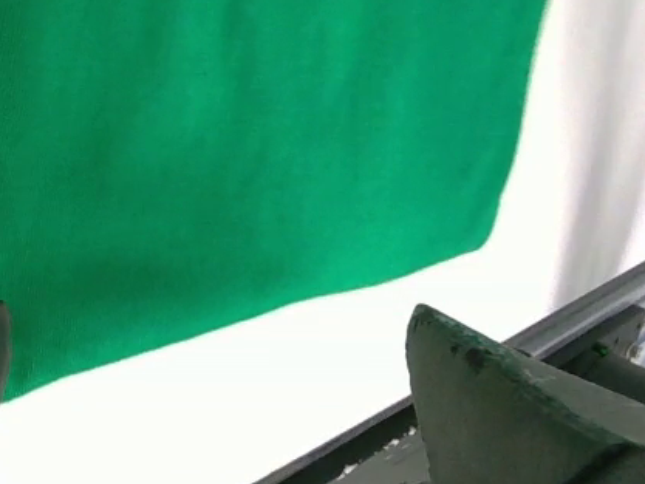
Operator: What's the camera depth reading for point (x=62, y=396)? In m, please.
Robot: 0.19 m
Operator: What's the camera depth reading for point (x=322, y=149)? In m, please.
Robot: 0.23 m
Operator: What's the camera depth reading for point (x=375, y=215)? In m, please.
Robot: 0.27 m
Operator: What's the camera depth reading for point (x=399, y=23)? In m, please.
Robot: 0.23 m
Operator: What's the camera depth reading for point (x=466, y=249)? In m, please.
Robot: 0.34 m
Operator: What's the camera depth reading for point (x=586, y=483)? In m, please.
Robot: 0.08 m
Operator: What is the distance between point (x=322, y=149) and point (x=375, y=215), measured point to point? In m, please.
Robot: 0.05 m
